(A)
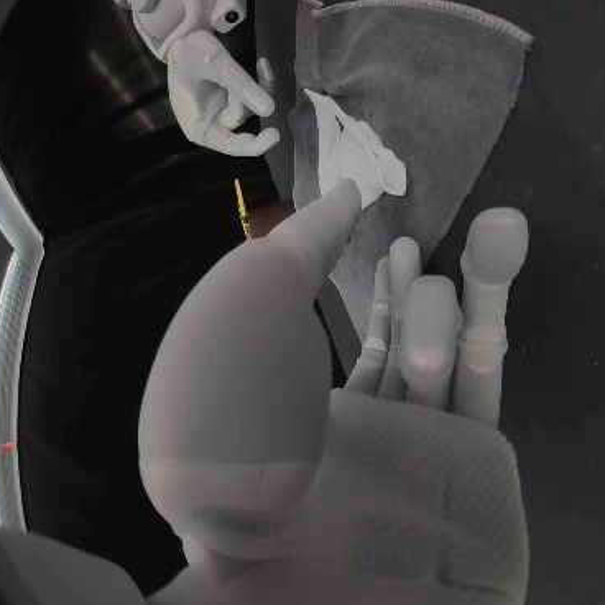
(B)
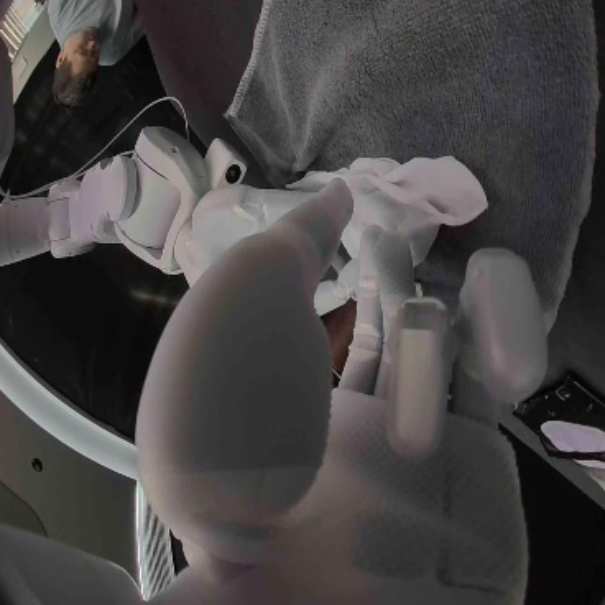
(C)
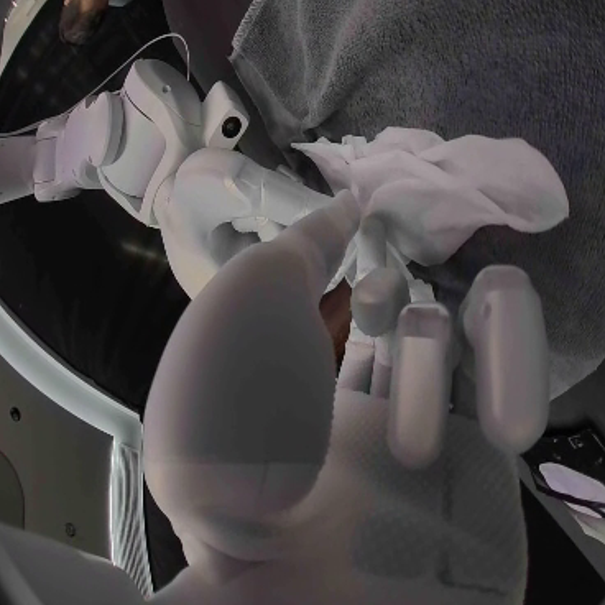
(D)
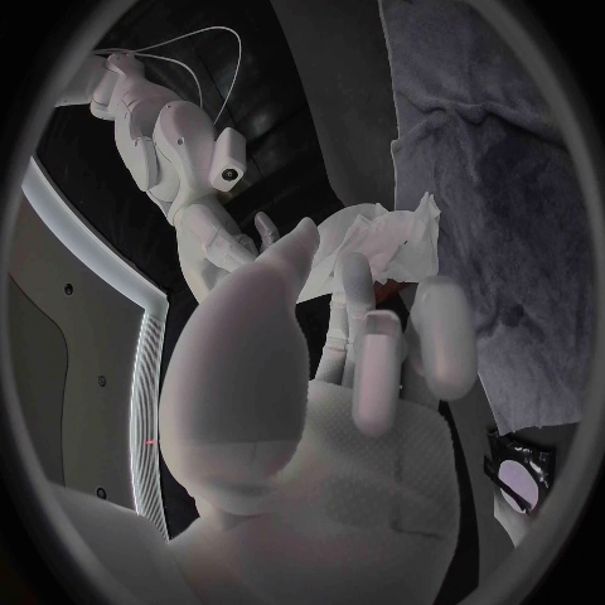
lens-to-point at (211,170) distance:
0.154m
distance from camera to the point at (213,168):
0.151m
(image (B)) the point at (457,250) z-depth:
0.109m
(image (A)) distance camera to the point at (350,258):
0.282m
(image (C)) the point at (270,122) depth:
0.206m
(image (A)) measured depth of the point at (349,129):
0.193m
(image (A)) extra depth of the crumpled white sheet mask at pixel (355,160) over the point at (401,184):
0.056m
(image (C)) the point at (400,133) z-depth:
0.084m
